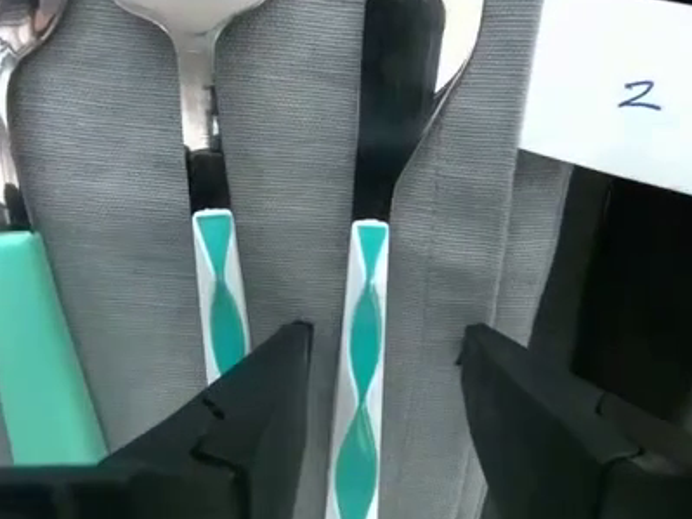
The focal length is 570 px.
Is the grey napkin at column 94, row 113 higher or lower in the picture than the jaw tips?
In the picture, the grey napkin at column 94, row 113 appears higher than the jaw tips.
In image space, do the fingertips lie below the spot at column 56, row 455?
No.
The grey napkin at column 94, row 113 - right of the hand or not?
no
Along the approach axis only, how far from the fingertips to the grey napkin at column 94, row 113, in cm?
That'd be 1.0 cm.
